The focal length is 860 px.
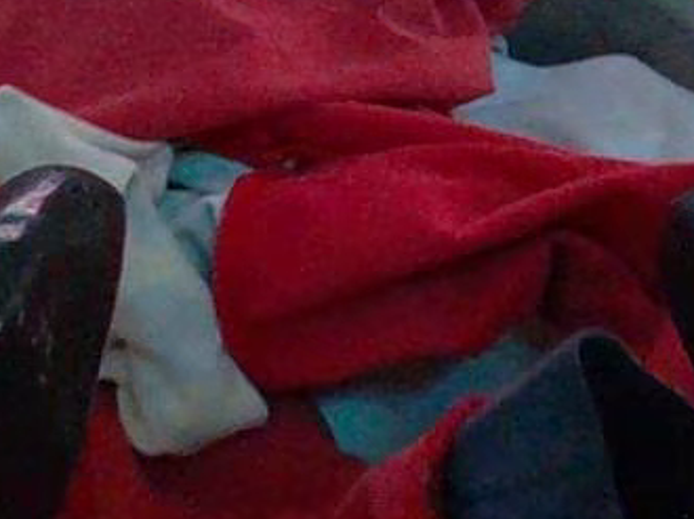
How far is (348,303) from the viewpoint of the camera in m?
0.187

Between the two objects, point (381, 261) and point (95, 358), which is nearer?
point (95, 358)

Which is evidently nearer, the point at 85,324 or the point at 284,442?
the point at 85,324

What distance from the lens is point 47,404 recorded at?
0.076m

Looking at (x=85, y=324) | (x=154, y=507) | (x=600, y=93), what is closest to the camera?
(x=85, y=324)

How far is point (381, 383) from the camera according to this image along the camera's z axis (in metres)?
0.192

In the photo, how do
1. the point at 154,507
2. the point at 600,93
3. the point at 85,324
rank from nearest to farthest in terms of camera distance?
the point at 85,324 → the point at 154,507 → the point at 600,93

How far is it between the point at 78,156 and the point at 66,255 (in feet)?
0.327

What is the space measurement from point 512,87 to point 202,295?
0.410ft

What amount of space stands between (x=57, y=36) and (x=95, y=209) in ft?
0.456

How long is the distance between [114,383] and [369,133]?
82mm

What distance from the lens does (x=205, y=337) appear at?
0.587 feet

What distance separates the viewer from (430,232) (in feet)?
0.578

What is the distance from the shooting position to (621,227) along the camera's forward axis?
0.576 feet

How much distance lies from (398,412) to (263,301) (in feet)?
0.126

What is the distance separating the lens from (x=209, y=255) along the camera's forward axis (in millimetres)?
189

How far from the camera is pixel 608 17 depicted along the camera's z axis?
0.283m

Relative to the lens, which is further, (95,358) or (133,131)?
(133,131)

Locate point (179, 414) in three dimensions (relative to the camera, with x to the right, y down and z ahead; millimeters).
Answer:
(-34, 31, 176)

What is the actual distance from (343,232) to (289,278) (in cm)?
1.5

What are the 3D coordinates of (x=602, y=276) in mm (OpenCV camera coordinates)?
(55, 3, 184)

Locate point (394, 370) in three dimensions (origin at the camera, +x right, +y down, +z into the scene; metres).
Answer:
(0.011, 0.025, 0.194)

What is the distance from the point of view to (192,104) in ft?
0.658
